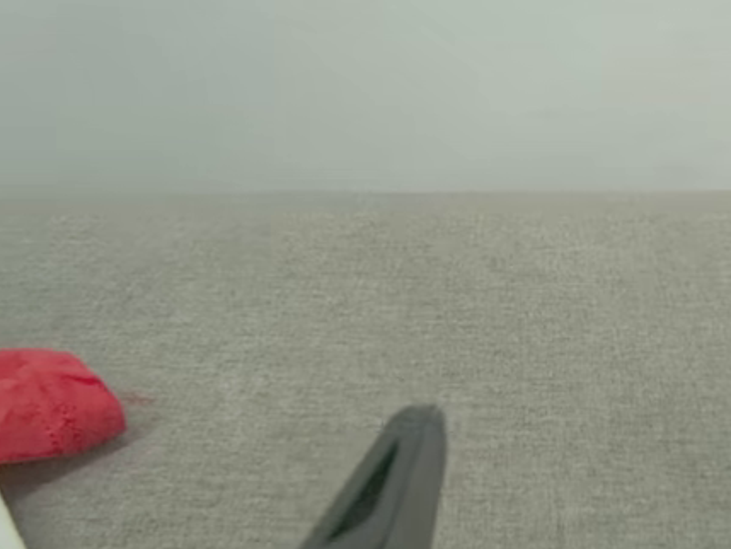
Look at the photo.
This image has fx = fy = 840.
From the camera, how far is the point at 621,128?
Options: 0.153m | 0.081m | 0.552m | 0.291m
0.552m
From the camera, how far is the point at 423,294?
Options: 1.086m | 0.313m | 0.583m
0.313m
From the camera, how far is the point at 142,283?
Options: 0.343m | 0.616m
0.343m
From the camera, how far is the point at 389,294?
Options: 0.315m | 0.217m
0.315m
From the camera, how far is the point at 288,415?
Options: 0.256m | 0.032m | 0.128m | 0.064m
0.256m
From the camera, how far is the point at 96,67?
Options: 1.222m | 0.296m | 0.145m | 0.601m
0.601m
